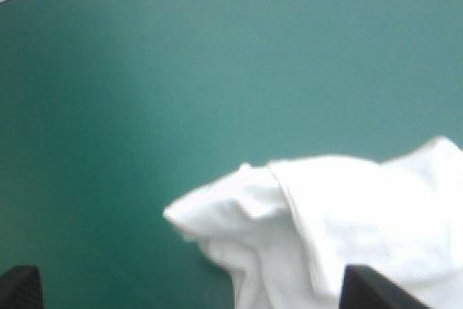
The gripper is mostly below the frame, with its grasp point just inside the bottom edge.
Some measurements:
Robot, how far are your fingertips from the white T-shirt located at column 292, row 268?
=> The gap is 178 millimeters.
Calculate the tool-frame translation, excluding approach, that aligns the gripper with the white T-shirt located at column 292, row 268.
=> Go 62 millimeters to the right and 83 millimeters down.
